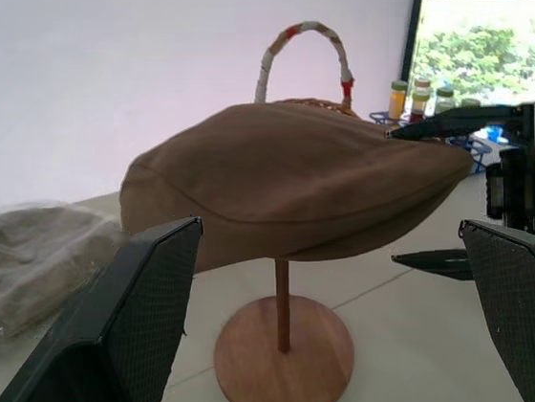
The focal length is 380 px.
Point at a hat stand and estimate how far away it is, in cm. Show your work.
Location: (284, 355)
Opposite edges: (230, 319), (337, 399)
Span in pixels = √((337 − 230)² + (399 − 319)²) = 134 px
Physical span ≈ 13.5 cm
Distance = focal length × physical span / span in pixels = 380 × 13.5 / 134 = 38.3 cm
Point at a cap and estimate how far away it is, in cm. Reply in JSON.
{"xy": [288, 182], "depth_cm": 20.4}
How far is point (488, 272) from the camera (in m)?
0.092
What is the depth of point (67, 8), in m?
0.552
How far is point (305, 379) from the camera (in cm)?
34.7
